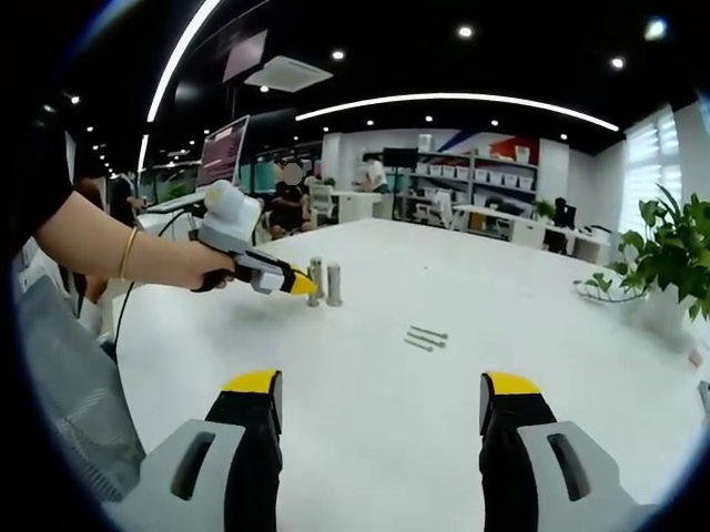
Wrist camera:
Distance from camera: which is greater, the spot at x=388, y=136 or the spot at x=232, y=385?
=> spot at x=388, y=136
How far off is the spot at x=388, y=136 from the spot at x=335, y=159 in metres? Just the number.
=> 1.52
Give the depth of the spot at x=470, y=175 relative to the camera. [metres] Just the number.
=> 4.58
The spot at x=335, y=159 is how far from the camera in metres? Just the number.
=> 5.73
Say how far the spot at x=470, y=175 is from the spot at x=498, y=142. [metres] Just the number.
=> 1.11
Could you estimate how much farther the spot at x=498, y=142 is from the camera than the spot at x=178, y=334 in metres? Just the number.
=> 3.90
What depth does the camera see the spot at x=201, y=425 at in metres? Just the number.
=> 0.07
